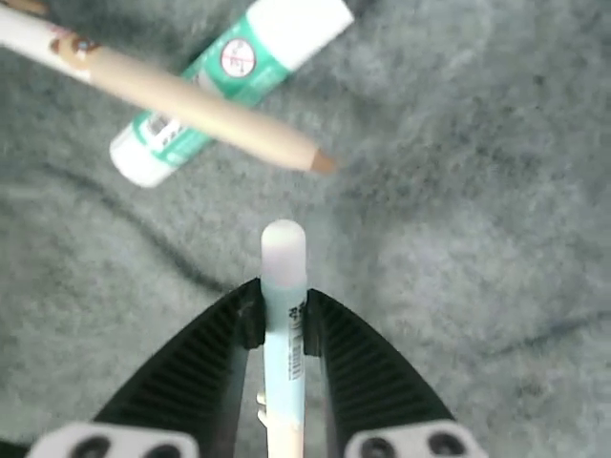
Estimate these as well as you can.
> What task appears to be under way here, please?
Picking up or moving stationery
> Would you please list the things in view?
Black gripper, light blue pen-like item, beige pen-like item, green and white glue stick, grey surface
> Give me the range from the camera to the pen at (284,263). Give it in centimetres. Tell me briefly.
12.0 cm from the camera.
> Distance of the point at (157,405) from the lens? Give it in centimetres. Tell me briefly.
The point at (157,405) sits about 8.3 cm away.
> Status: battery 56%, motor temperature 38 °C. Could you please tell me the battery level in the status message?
56%
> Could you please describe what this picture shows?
A black two-fingered gripper holds a light blue pen-like item above a grey, cloth-like surface where a green and white glue stick and a beige pen-like item lie.
